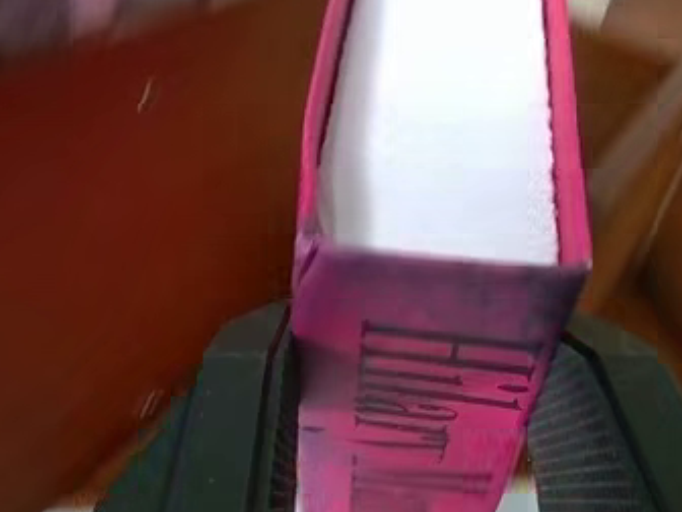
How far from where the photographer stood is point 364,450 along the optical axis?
103 mm

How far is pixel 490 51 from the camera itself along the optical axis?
0.102 metres

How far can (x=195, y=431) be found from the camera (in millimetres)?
71

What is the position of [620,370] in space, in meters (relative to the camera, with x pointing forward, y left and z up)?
(0.079, -0.028, -0.011)

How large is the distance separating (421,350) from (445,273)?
0.011 metres

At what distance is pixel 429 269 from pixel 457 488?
42 mm

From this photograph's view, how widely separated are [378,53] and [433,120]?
14 millimetres

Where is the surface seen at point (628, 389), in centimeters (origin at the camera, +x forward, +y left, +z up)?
(7.7, -2.8, -1.3)

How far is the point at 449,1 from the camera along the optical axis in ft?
0.355

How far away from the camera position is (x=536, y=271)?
3.08 inches

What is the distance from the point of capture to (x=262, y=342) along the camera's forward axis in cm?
8.7

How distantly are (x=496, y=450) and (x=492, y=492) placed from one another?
0.012m

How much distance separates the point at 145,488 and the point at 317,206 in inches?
1.34

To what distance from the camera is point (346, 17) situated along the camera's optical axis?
106 millimetres

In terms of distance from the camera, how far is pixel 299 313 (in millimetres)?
86

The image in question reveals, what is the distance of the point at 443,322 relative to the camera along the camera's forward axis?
0.084m

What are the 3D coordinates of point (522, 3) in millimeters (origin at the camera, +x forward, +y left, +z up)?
(107, -24, 34)

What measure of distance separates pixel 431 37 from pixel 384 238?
36 millimetres
